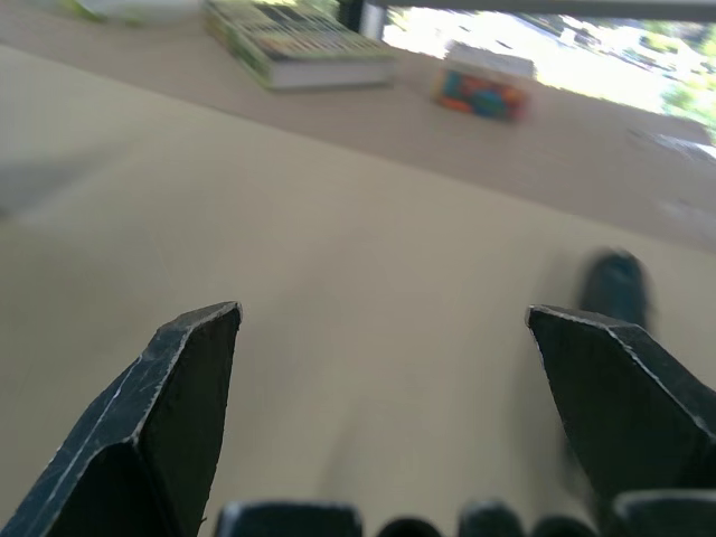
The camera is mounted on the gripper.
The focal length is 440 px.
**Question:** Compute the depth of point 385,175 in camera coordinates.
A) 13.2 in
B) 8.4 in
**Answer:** A)

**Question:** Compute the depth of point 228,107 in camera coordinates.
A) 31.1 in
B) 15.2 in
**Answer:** B)

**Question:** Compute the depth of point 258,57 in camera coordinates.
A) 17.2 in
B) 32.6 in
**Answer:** A)

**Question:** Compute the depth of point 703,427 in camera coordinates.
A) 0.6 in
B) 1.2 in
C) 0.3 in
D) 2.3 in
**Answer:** D)

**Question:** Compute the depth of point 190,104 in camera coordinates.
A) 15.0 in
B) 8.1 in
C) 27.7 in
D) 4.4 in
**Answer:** A)

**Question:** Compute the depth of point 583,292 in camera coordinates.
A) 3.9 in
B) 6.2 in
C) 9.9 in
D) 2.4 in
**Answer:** C)

